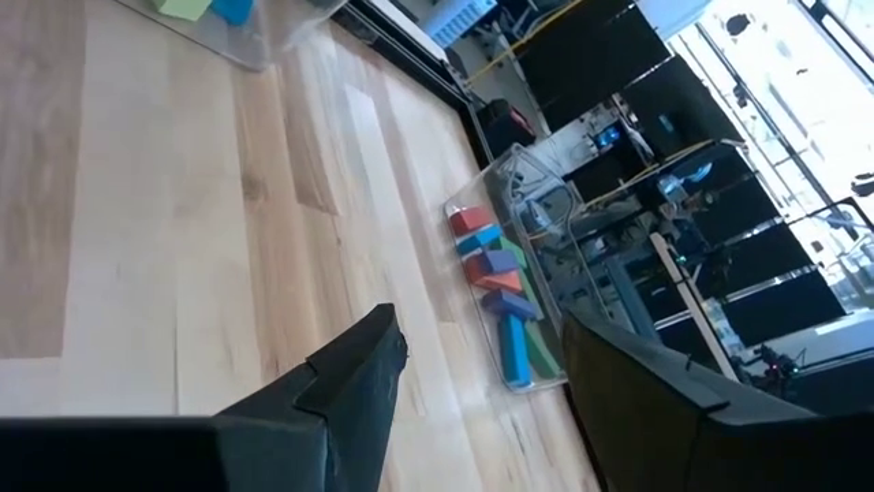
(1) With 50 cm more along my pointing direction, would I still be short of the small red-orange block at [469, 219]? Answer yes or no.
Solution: No.
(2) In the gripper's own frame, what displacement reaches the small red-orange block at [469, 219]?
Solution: Right: 1.5 cm, then down: 9.5 cm, then forward: 39.5 cm.
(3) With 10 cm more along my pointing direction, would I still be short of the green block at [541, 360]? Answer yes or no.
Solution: Yes.
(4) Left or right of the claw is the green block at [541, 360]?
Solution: Right.
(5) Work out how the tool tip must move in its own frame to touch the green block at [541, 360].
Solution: Right: 9.7 cm, then down: 24.1 cm, then forward: 33.0 cm.
